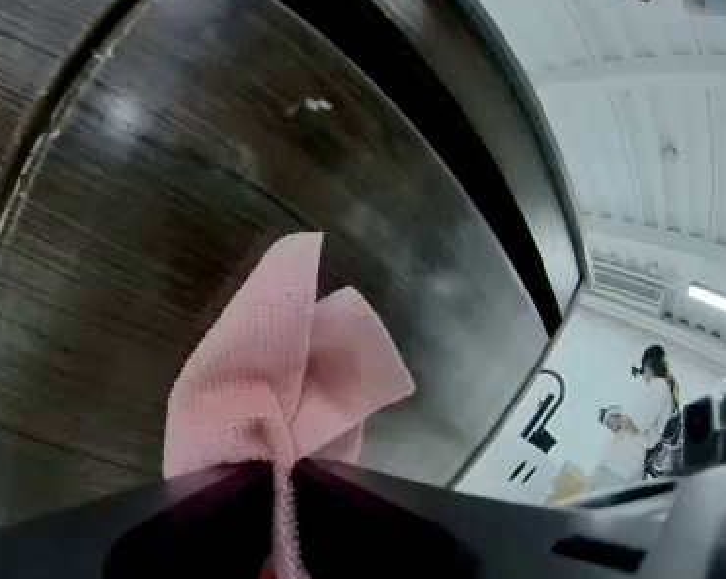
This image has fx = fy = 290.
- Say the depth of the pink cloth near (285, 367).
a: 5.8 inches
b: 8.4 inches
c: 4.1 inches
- c: 4.1 inches
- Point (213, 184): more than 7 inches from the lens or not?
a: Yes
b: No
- b: No
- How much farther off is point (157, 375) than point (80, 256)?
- 0.9 inches
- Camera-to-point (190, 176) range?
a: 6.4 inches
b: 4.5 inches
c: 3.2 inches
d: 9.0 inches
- c: 3.2 inches
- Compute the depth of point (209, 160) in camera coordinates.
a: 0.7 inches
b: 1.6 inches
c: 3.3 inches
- c: 3.3 inches
